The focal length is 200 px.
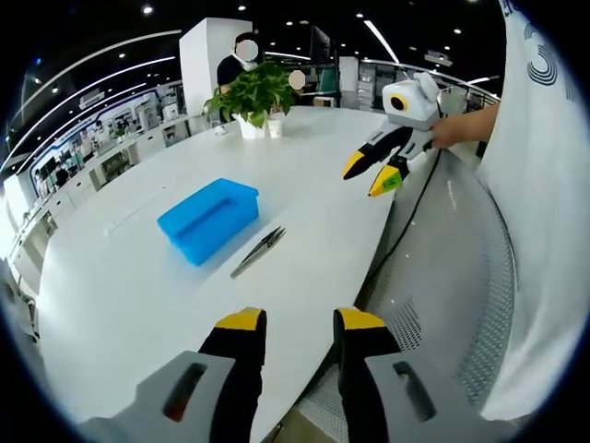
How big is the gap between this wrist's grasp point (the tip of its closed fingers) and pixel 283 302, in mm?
124

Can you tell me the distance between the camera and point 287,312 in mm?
219

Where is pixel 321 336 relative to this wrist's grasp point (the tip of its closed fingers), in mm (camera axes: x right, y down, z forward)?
(22, 69, 78)

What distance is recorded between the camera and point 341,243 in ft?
0.994

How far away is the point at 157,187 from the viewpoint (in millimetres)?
499

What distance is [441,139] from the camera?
0.729 ft

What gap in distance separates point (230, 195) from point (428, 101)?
0.395 metres

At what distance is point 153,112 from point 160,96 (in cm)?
250.6

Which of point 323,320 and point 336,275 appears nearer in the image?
point 323,320

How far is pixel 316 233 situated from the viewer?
322mm

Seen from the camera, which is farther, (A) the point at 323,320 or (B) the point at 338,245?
(B) the point at 338,245

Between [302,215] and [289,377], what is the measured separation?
0.269m

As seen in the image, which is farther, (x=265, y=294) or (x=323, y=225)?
(x=323, y=225)

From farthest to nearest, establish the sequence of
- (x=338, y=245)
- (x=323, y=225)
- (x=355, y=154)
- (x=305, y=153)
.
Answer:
(x=305, y=153) → (x=323, y=225) → (x=338, y=245) → (x=355, y=154)

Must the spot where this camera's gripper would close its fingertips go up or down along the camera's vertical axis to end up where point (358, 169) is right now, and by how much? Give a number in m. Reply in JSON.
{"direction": "up", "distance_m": 0.136}

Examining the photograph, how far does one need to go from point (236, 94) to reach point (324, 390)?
83.5 centimetres

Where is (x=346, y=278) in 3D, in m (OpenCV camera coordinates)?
(0.065, 0.074, 0.253)

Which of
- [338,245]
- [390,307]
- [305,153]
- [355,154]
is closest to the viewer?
[390,307]

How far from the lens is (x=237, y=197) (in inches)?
14.86

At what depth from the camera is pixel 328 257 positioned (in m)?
0.282

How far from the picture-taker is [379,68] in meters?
4.130

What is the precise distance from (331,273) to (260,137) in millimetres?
715

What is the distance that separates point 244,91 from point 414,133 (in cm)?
61.3

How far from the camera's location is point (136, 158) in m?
1.904

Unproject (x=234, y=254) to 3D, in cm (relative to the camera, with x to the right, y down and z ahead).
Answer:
(-10.1, 4.8, 29.4)

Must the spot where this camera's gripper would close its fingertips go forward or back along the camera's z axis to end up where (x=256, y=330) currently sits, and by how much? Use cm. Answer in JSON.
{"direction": "back", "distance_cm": 3.6}

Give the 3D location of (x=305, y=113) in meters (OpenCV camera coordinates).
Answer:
(0.052, -0.825, 1.294)
